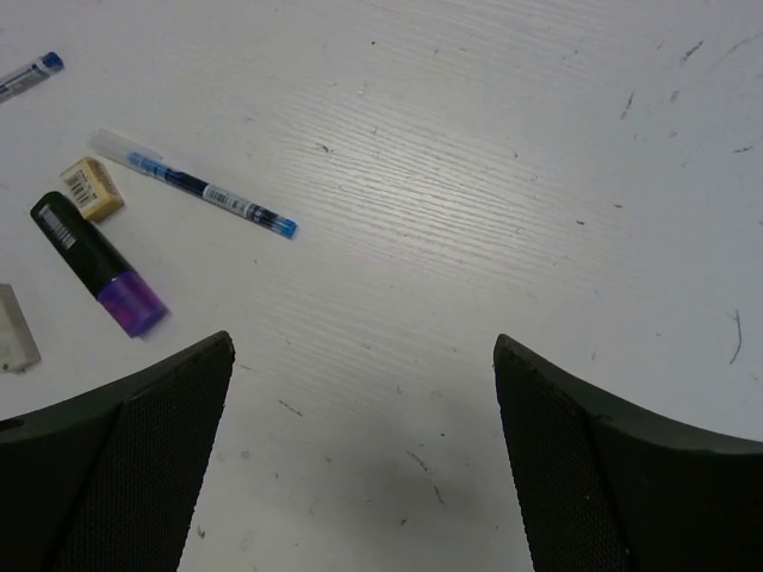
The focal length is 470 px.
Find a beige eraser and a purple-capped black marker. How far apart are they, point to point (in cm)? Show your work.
Beige eraser: at (93, 193), depth ≈ 27.9 cm
Purple-capped black marker: at (112, 280), depth ≈ 27.3 cm
Gap across the image ≈ 5.5 cm
Depth gap = 27.9 - 27.3 = 0.6 cm
Distance = √(gap across the image² + depth gap²) = √(5.5² + 0.6²) = 5.5 cm
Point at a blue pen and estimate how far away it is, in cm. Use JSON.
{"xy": [115, 148], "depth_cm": 28.9}
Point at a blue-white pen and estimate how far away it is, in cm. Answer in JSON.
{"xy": [36, 72], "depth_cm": 29.8}
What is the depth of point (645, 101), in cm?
25.1
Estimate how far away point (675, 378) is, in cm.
24.8
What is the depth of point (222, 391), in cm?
14.0
